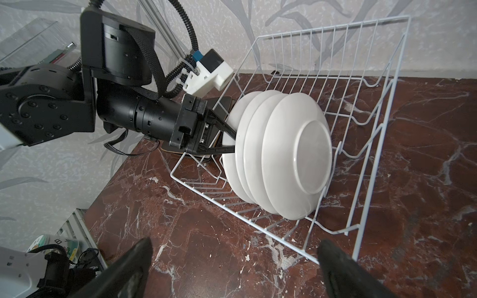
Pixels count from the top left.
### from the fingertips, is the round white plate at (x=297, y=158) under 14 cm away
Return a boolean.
false

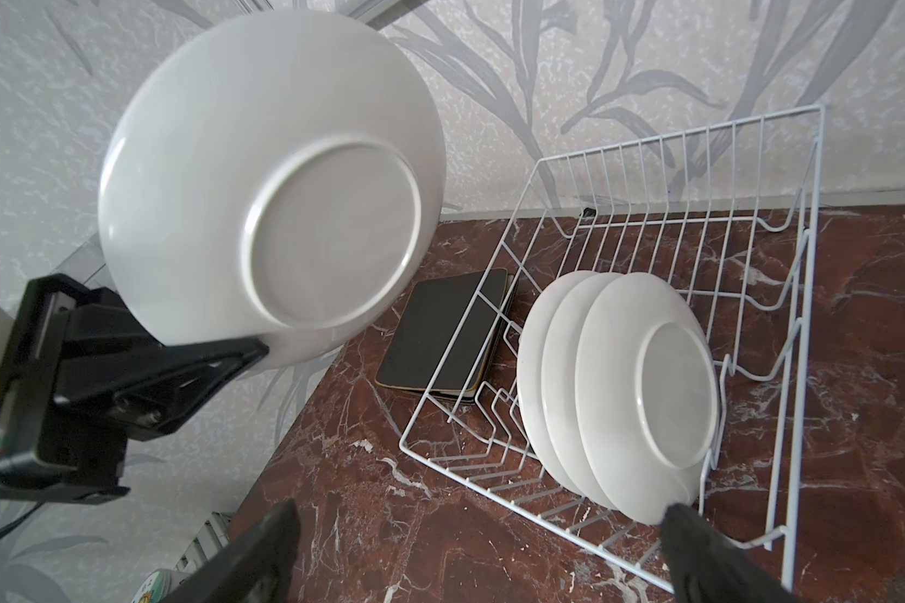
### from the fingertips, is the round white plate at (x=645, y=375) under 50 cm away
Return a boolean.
true

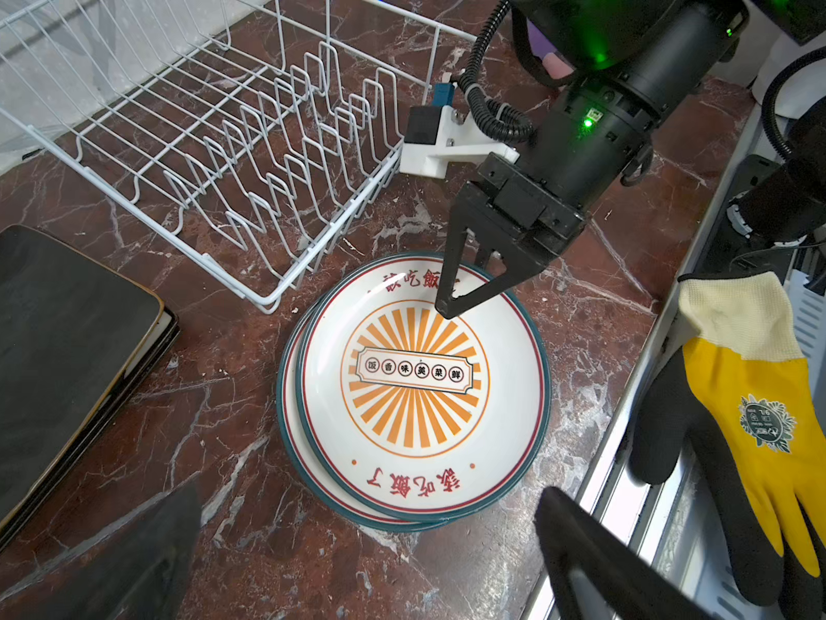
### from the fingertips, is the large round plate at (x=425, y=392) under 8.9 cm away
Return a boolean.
false

